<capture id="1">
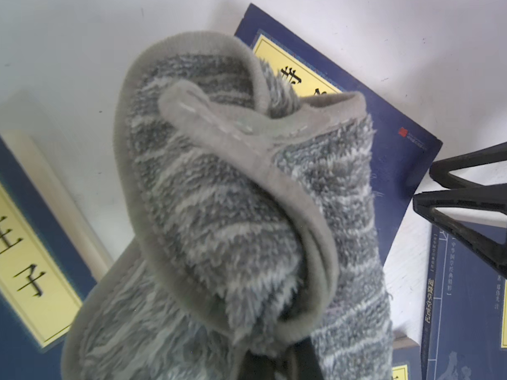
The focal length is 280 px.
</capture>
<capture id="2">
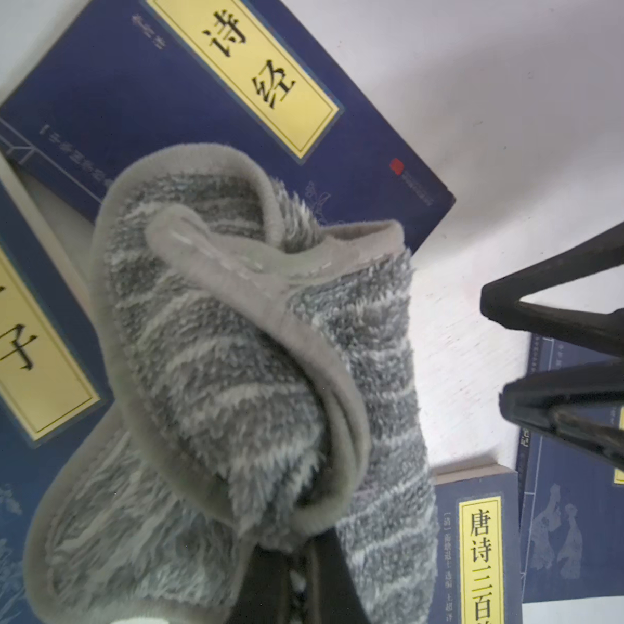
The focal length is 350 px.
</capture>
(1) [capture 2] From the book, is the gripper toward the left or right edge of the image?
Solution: Right
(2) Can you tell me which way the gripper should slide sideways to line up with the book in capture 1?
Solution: Right
